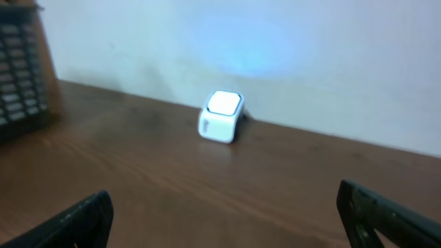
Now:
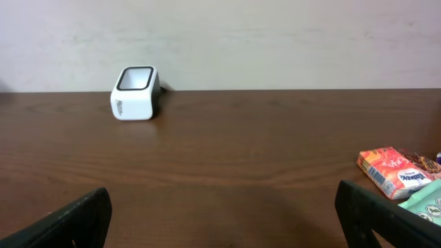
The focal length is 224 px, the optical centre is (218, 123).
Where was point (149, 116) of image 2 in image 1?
[229, 141]
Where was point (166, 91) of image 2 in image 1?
[246, 119]
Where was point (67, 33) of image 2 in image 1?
[176, 54]
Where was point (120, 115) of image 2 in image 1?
[204, 133]
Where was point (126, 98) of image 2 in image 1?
[213, 120]
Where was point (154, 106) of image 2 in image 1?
[235, 132]
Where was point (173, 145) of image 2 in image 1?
[248, 174]
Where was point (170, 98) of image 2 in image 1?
[249, 127]
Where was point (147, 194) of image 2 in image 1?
[219, 217]
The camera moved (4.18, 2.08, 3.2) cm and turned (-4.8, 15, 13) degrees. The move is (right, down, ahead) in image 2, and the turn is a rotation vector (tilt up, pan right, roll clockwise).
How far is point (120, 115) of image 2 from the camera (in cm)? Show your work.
In image 1: (204, 133)
Lens distortion: small
With the camera's turn undone = (204, 133) rotated by (4.8, -15, -13) degrees = (144, 124)
Shift in x = 144 - 120 = 24 px
Pixels from centre = 144 - 218 = -74 px
Depth = (focal length * move right - pixels from centre * move ahead) / shift = (224 * 4.18 - (-74) * 3.2) / 24 = (936.32 - (-236.8)) / 24 = 1173.12 / 24 = 48.9 cm
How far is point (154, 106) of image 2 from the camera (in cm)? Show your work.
In image 1: (235, 132)
Lens distortion: small
With the camera's turn undone = (235, 132) rotated by (4.8, -15, -13) degrees = (176, 116)
Shift in x = 176 - 154 = 22 px
Pixels from centre = 176 - 218 = -42 px
Depth = (focal length * move right - pixels from centre * move ahead) / shift = (224 * 4.18 - (-42) * 3.2) / 22 = (936.32 - (-134.4)) / 22 = 1070.72 / 22 = 48.7 cm
